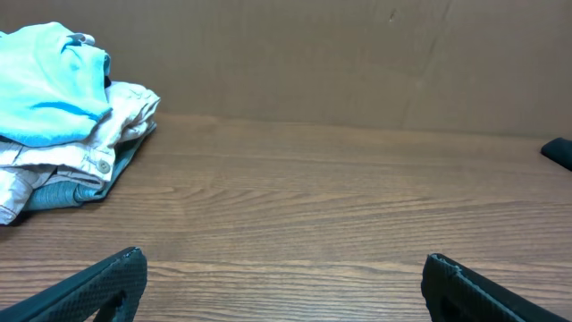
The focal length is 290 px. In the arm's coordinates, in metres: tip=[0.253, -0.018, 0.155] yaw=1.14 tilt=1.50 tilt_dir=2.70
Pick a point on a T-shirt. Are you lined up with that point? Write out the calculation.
T-shirt: at (45, 85)
Spot straight below the gripper: below the picture
Gap right in the picture: about -0.254 m
Gap up in the picture: about 0.239 m
Picture right, in the arm's axes = (cos(yaw), sin(yaw)) = (cos(1.14), sin(1.14)) = (0.418, 0.909)
Picture up, in the arm's axes = (-sin(yaw), cos(yaw)) = (-0.909, 0.418)
Move = gap right * picture right + gap up * picture up = -0.254 * (0.418, 0.909) + 0.239 * (-0.909, 0.418) = (-0.323, -0.131) m
Target = tip + move = (0.253, -0.018) + (-0.323, -0.131) = (-0.070, -0.149) m
Distance to move = sqrt((-0.323)^2 + (-0.131)^2) = 0.349 m
Lined up (within 0.02 m)? 0.349 >= 0.02, so no
